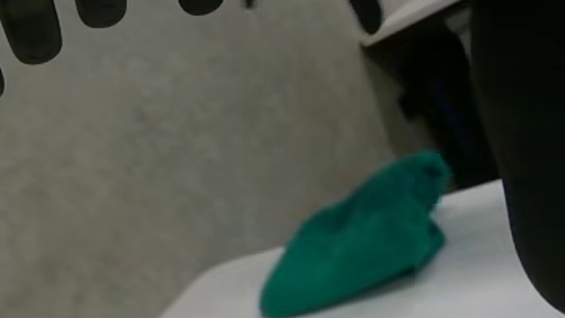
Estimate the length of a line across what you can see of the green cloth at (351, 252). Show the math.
True size ≈ 24.3 cm
Endpoints: (261, 312), (444, 191)
Size in the image = √((444 - 261)² + (312 - 191)²) = 219 px
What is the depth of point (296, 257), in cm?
70.7
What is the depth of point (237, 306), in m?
0.807
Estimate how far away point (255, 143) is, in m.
1.242
